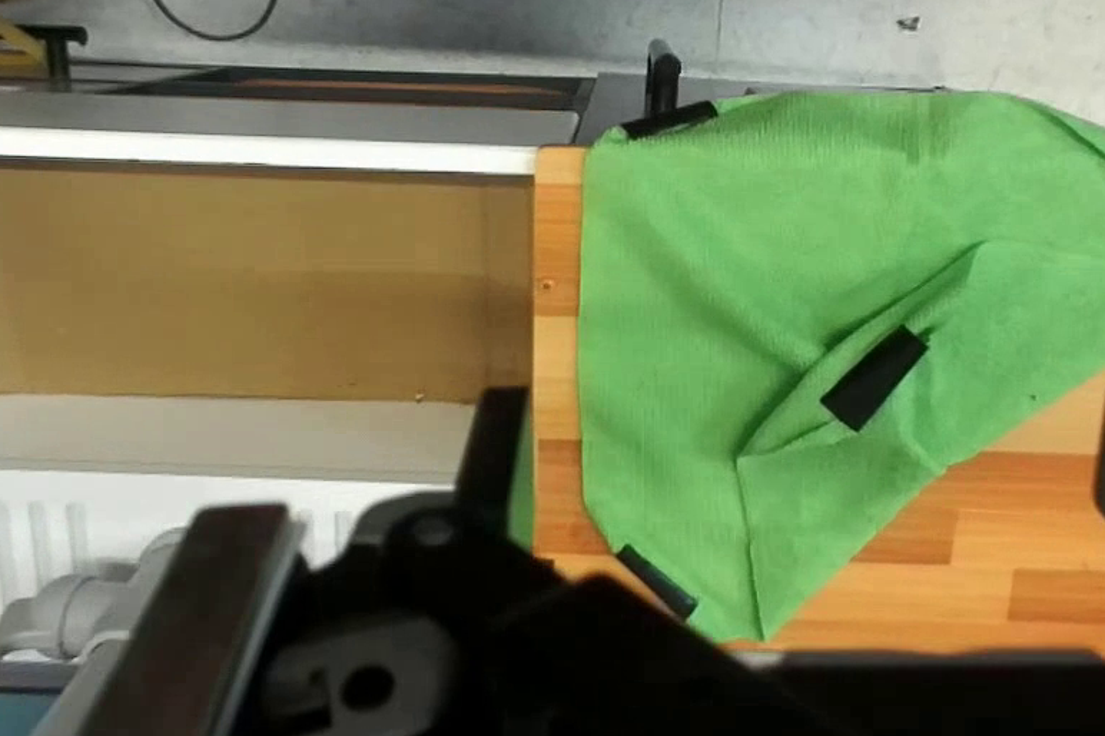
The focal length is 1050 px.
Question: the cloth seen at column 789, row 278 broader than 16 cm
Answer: yes

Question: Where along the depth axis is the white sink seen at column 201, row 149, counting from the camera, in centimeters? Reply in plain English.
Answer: The estimated depth of the white sink seen at column 201, row 149 from the camera is 50.7 cm.

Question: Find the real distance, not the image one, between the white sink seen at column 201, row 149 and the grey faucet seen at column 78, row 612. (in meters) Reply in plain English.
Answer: The estimated distance from the grey faucet seen at column 78, row 612 to the white sink seen at column 201, row 149 is 0.240 m.

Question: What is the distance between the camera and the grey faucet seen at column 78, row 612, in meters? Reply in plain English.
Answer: The grey faucet seen at column 78, row 612 lies at roughly 0.526 m from the camera.

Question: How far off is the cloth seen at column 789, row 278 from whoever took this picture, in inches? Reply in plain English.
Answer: The estimated depth of the cloth seen at column 789, row 278 from the camera is 18.8 in.

